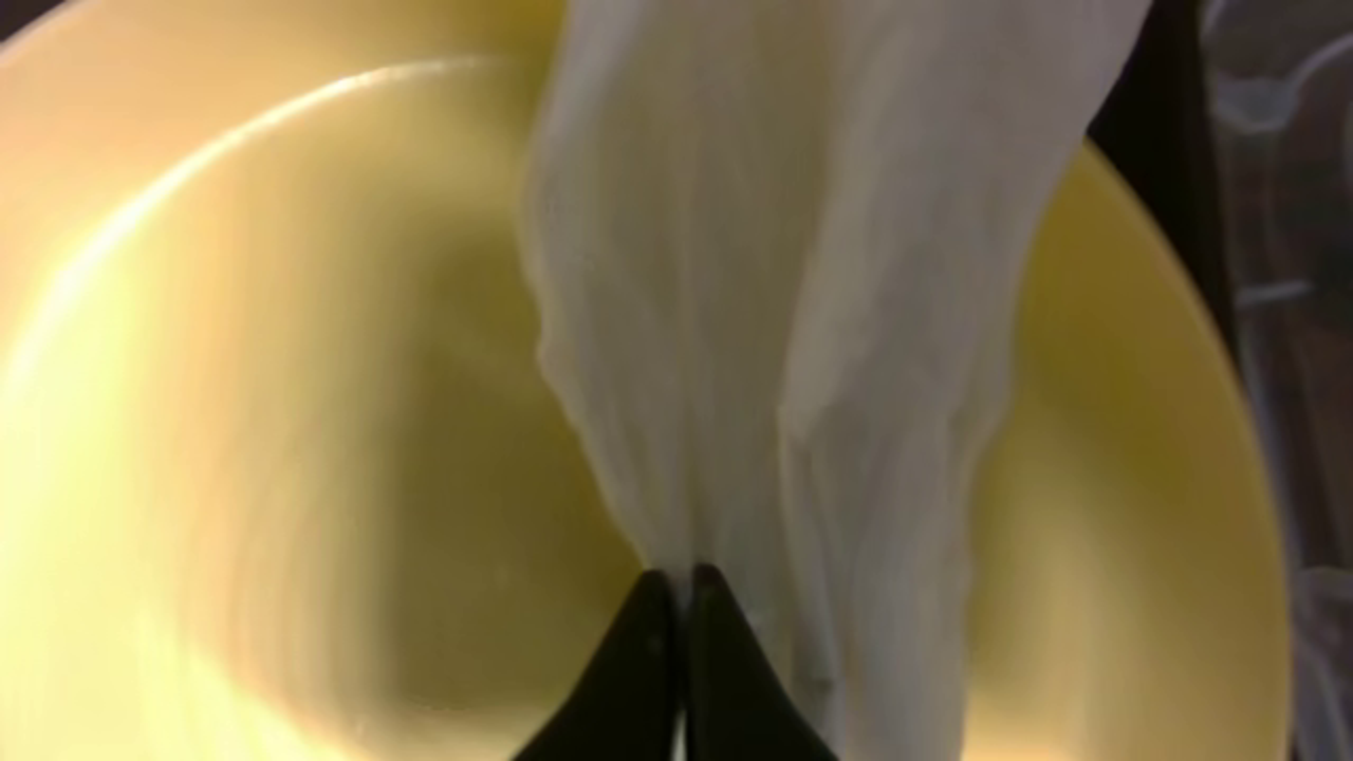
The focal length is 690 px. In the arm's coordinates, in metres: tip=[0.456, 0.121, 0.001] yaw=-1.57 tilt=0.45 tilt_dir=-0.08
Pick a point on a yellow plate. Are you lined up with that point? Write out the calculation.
Yellow plate: pixel (318, 563)
Spot straight below the gripper: (668, 620)
Error right in the picture ≈ -0.050 m
Error up in the picture ≈ 0.009 m
Picture right, in the arm's axes = (cos(yaw), sin(yaw)) = (cos(-1.57), sin(-1.57)) = (0.001, -1.000)
Picture up, in the arm's axes = (-sin(yaw), cos(yaw)) = (1.000, 0.001)
Move = error right × picture right + error up × picture up = -0.050 × (0.001, -1.000) + 0.009 × (1.000, 0.001) = (0.009, 0.050) m
Target = tip + move = (0.456, 0.121) + (0.009, 0.050) = (0.465, 0.171) m
Distance to move = √(0.009² + 0.050²) = 0.051 m
Lined up (within 0.02 m)? 0.051 ≥ 0.02, so no
